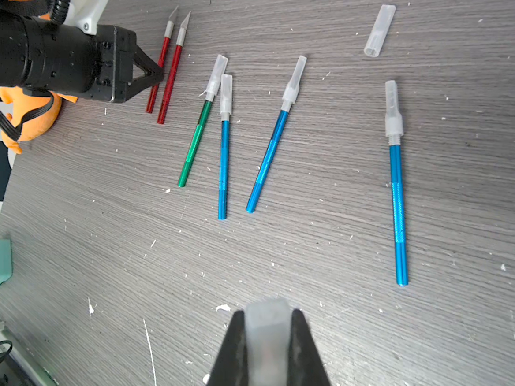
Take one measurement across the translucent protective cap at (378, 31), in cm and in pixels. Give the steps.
Real size ~ 4.5 cm
Opposite edges: (370, 56), (389, 4)
Apparent size = sqrt((389 - 370)**2 + (56 - 4)**2) = 55 px
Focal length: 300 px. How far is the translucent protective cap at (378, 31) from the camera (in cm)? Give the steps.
Distance = focal length * real size / apparent size = 300 * 4.5 / 55 = 24.5 cm
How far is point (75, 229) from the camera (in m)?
0.423
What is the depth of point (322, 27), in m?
0.283
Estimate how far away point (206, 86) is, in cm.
34.6
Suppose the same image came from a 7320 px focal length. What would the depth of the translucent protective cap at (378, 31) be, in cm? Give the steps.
Distance = focal length * real size / apparent size = 7320 * 4.5 / 55 = 598.9 cm
